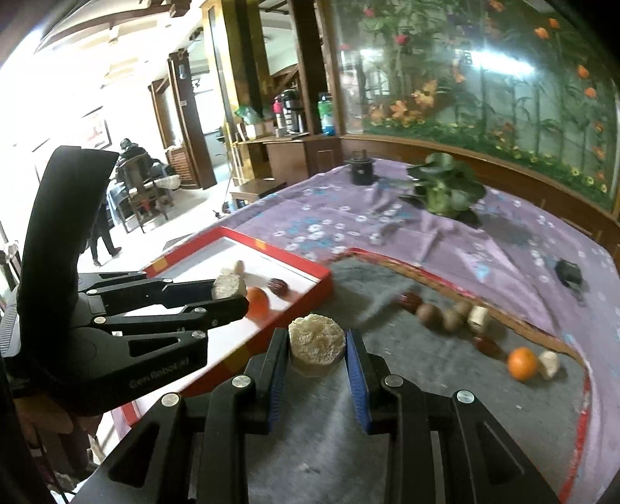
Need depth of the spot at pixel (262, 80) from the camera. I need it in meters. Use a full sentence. From the lens, the spot at pixel (262, 80) is about 1.625 meters away.
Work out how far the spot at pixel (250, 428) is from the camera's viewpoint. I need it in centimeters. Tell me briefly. The spot at pixel (250, 428) sits 6.3 centimeters from the camera.
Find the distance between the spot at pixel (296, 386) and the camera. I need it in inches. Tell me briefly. The spot at pixel (296, 386) sits 7.7 inches from the camera.
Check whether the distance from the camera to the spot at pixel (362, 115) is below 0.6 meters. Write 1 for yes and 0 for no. 0
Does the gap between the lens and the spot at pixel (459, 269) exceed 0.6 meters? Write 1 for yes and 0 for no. 0
